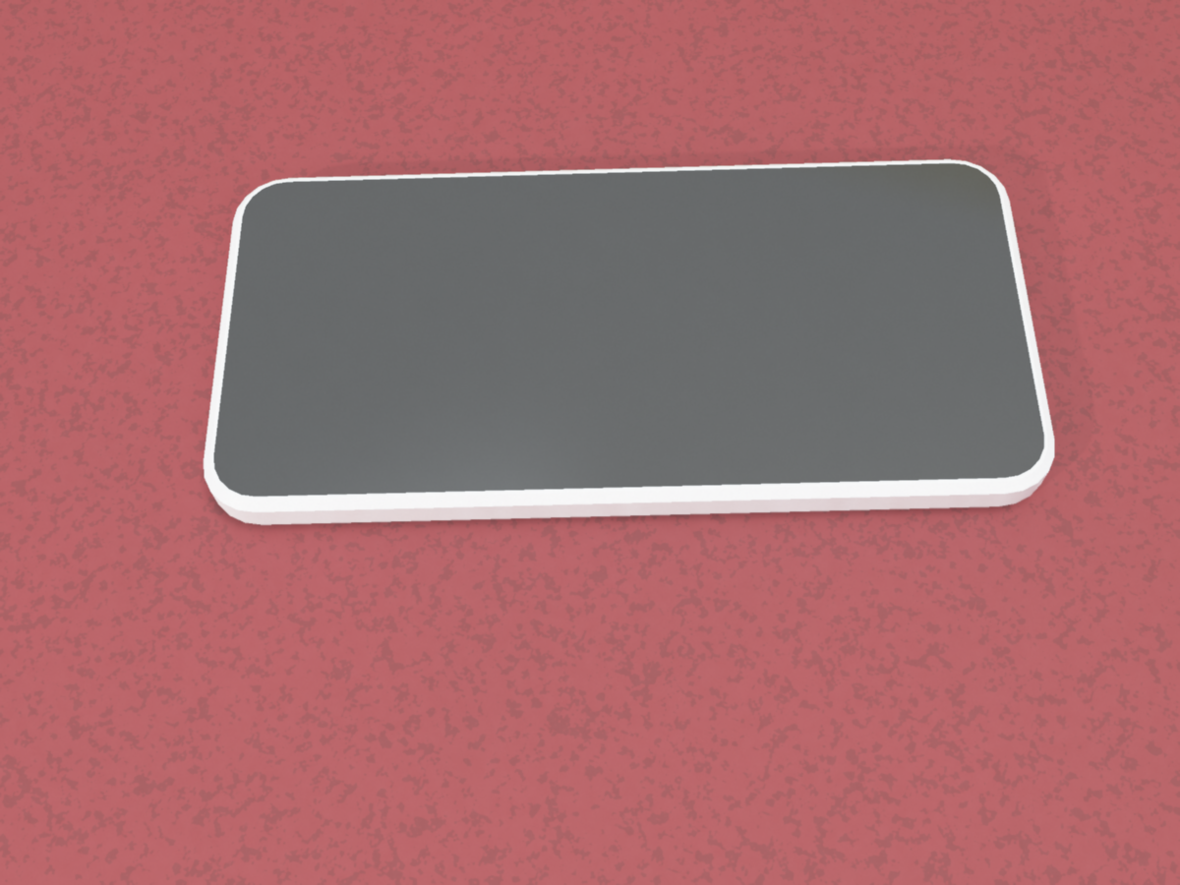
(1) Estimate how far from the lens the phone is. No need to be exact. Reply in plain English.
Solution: 246 millimetres.
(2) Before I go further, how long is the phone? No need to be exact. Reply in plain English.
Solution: Estimated 141 millimetres.
